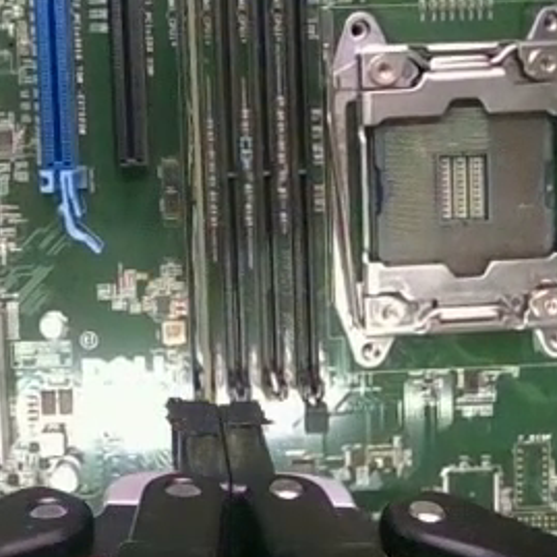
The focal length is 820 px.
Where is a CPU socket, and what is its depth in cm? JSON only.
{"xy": [468, 216], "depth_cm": 23.7}
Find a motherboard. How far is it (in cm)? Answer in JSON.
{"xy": [276, 40], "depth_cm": 23.6}
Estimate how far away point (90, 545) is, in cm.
9.9
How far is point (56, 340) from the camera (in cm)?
24.2
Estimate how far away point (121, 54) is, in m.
0.235
